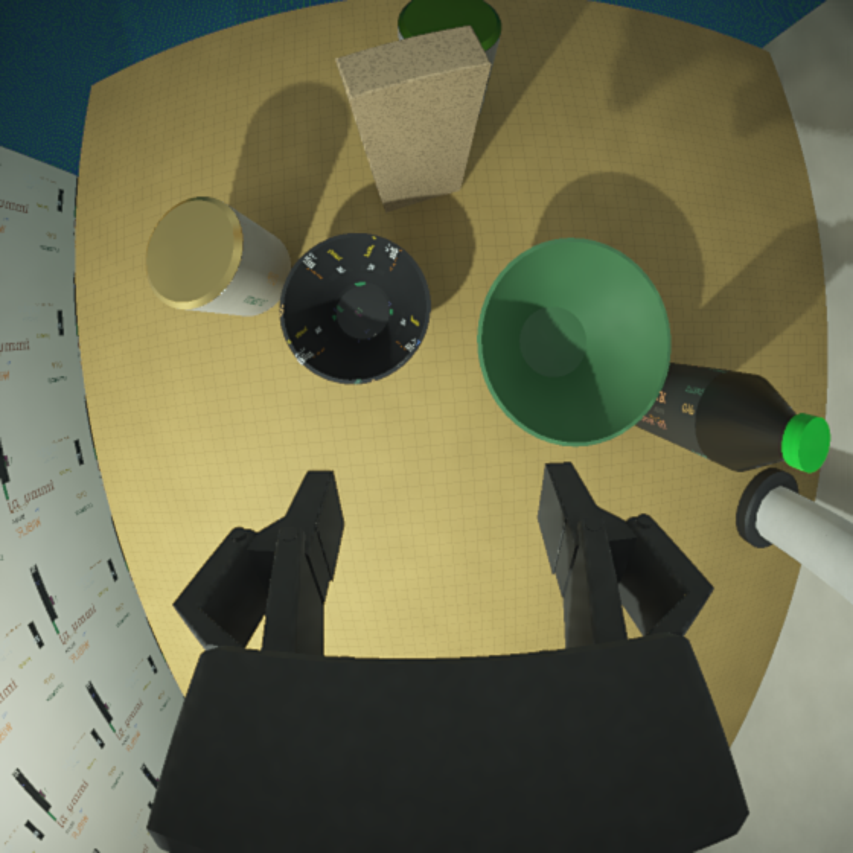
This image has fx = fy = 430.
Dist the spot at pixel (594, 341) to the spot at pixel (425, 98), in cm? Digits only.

23.4

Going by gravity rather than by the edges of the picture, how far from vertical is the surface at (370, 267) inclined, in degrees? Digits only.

32

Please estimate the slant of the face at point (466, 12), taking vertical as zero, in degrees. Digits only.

90

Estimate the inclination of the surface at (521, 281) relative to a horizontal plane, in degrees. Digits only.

59

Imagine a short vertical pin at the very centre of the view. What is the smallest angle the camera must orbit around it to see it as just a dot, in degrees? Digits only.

11

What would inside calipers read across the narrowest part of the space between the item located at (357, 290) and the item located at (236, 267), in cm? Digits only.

1.4

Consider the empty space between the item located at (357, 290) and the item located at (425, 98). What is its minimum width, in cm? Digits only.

3.2

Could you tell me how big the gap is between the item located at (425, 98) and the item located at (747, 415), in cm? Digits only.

21.1

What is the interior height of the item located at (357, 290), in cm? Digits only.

4.8

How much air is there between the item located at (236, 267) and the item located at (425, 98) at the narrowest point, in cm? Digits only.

8.6

